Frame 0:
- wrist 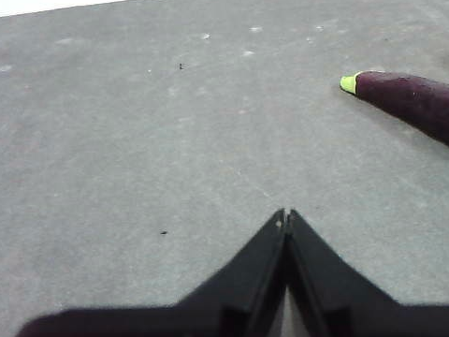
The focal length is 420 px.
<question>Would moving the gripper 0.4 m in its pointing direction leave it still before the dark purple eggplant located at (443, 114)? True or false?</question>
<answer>false</answer>
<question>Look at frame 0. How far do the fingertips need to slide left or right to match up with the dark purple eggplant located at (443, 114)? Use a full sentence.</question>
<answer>Measured left/right from the fingertips, the dark purple eggplant located at (443, 114) sits 0.115 m right.</answer>
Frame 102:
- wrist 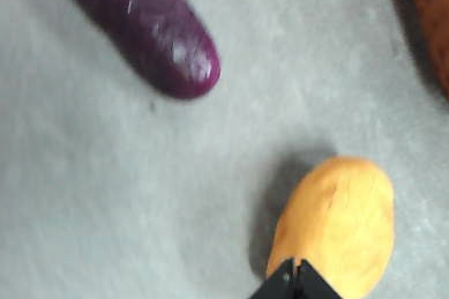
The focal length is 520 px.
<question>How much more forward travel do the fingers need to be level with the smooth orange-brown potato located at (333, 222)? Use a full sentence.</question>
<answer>To be level with the smooth orange-brown potato located at (333, 222), the gripper must still advance 0.119 m.</answer>
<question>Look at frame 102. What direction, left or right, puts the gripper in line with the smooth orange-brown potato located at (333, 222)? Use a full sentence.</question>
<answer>The smooth orange-brown potato located at (333, 222) is positioned to the gripper's right.</answer>
